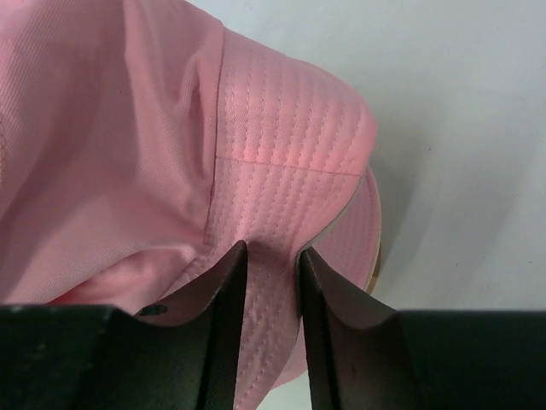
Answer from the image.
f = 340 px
[request] Distance of the surface at (57, 247) from the lens?
[reply] 129 mm
[request] Please report how much more distance separates the camera from the surface at (300, 22) than from the surface at (367, 48).
[reply] 82 mm
[request] How far away does the surface at (411, 145) sit from the point where this was shot?
[reply] 298 mm
[request] How far from the camera would you say the surface at (222, 179) is?
[reply] 138 mm
[request] For my depth test, please say which of the surface at (482, 133) and the surface at (334, 59) is the farther object.
[reply] The surface at (334, 59)
